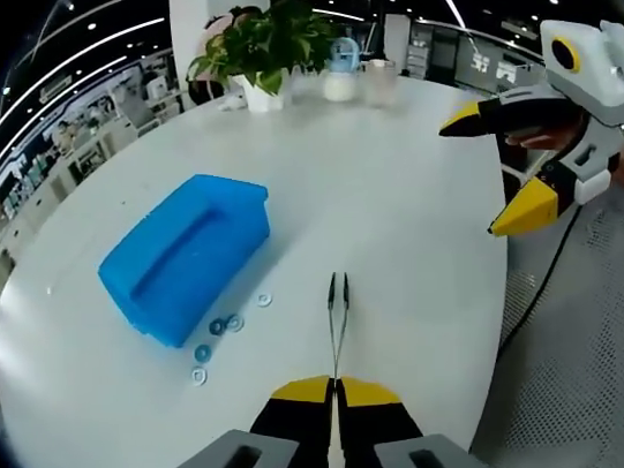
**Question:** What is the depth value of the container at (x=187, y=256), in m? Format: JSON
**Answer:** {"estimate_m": 0.258}

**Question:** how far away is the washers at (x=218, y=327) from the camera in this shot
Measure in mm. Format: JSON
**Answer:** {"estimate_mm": 196}

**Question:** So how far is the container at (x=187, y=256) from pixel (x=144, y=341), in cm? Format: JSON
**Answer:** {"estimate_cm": 11.0}

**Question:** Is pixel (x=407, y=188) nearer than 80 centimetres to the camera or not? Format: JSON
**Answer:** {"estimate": true}

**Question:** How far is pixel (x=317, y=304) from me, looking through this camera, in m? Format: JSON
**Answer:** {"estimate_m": 0.206}

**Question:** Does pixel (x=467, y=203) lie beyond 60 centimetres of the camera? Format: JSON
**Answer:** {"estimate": false}

